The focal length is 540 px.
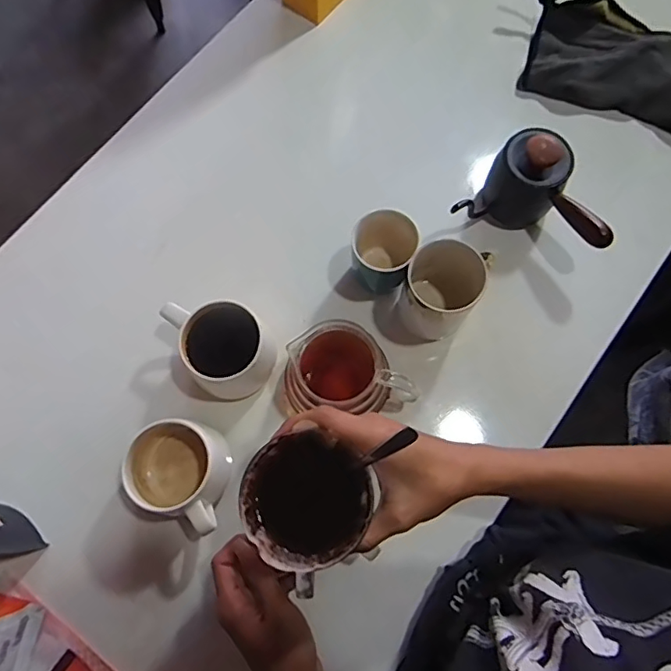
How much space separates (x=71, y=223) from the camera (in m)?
0.654

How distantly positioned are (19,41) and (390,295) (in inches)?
72.14

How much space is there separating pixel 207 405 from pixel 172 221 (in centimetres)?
26.9

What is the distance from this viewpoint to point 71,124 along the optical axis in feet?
5.526

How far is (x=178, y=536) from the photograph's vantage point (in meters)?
0.517

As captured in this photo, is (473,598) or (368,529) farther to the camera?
(473,598)

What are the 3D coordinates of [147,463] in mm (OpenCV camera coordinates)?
(-184, 125, 523)

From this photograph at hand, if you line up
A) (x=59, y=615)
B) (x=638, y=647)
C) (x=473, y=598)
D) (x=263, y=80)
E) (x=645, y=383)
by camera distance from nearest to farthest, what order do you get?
(x=638, y=647) → (x=473, y=598) → (x=59, y=615) → (x=263, y=80) → (x=645, y=383)

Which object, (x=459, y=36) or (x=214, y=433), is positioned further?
(x=459, y=36)

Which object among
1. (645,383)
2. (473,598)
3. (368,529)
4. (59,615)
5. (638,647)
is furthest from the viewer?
(645,383)

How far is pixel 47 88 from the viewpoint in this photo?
1714mm

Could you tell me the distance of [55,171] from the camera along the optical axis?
1.649 metres

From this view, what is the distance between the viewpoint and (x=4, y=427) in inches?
23.05

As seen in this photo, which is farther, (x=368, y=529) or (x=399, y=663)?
(x=399, y=663)

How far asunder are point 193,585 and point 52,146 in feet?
5.261

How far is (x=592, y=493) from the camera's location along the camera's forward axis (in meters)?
0.405

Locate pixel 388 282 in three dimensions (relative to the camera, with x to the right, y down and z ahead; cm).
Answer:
(5.6, -5.6, 57.0)

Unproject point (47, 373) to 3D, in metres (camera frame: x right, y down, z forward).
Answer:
(-0.338, 0.045, 0.632)

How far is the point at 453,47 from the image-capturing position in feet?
2.207

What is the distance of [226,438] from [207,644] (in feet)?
0.616

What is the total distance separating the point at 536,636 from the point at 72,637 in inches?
15.82

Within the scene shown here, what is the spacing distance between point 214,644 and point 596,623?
0.343 metres

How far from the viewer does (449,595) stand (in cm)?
47.0
